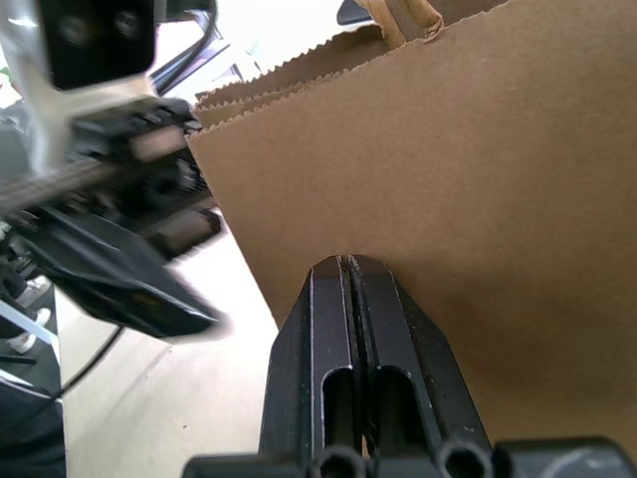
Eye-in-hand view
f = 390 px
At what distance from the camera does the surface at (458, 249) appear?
Approximately 0.088 metres.
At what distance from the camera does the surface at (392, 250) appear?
Approximately 0.093 metres.
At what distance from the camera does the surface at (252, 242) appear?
Approximately 0.107 metres.
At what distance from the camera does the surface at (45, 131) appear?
Approximately 0.129 metres.
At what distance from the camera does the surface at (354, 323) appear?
Approximately 0.073 metres.
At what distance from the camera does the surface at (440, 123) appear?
Approximately 0.084 metres.
